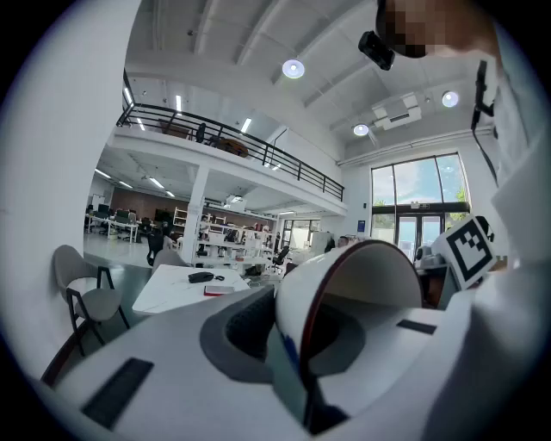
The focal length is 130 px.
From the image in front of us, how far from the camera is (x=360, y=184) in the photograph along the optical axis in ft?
15.546

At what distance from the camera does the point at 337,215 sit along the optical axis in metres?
5.387

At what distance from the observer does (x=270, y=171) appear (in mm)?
3248

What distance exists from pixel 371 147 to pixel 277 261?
6.022 metres

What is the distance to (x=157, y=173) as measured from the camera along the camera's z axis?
3557mm

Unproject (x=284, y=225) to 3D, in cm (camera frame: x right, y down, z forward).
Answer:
(60.9, 27.4, 848.5)

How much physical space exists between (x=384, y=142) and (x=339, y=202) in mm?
3020

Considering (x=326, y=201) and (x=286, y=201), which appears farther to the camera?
(x=286, y=201)

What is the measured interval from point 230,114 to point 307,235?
275.26 inches

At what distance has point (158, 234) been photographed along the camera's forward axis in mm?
2222

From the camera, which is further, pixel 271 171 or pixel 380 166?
pixel 380 166

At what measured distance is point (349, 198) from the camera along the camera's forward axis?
502.2 cm

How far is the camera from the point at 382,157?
395.1 cm

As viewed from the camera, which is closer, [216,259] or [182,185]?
[216,259]

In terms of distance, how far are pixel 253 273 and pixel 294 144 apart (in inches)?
175.70

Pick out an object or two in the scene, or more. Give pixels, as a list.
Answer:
- cup (362, 280)

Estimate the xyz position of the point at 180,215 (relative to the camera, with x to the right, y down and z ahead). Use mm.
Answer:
(-5277, -298, 6280)

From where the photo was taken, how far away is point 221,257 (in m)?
3.176
